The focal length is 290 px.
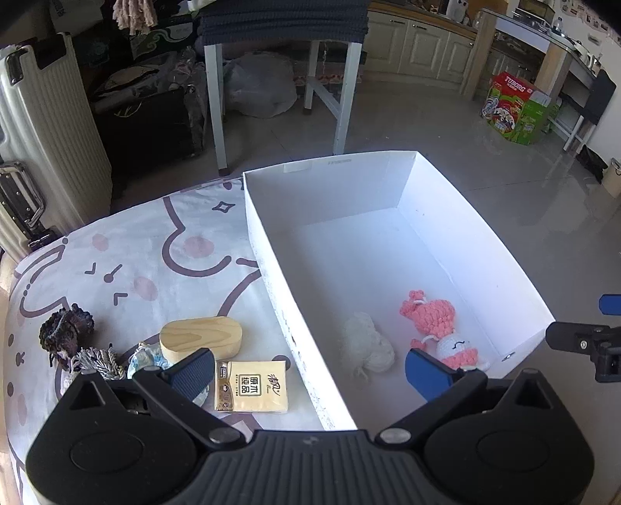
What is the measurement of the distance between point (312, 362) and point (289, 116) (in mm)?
1013

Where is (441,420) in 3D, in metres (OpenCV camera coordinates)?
(0.035, 0.036, 0.065)

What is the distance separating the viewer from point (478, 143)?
1.039m

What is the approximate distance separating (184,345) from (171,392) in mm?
216

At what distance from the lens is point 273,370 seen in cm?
28.3

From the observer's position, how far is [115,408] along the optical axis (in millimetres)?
62

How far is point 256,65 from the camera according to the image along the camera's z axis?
2.671 feet

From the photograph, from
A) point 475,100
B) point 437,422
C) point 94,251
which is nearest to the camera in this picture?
point 437,422

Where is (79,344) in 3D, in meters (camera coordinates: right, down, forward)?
(-0.290, 0.076, 0.274)

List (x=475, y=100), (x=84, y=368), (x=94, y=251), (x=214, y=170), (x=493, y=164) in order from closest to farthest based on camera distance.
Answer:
(x=84, y=368), (x=94, y=251), (x=214, y=170), (x=493, y=164), (x=475, y=100)

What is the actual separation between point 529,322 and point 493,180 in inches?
34.19

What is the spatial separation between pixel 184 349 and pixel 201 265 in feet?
0.464

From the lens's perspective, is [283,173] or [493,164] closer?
[283,173]

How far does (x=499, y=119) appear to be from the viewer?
114.5 centimetres

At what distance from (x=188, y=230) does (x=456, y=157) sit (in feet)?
3.239

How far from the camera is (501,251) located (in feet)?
0.956

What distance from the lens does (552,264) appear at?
684 mm

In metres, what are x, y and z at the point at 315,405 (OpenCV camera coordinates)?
(0.006, 0.122, 0.273)

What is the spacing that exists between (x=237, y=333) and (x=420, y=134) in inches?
42.22

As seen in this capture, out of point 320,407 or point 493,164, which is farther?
point 493,164

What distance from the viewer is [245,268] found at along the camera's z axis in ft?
1.240

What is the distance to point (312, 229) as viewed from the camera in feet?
1.380

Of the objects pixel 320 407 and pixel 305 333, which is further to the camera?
pixel 320 407
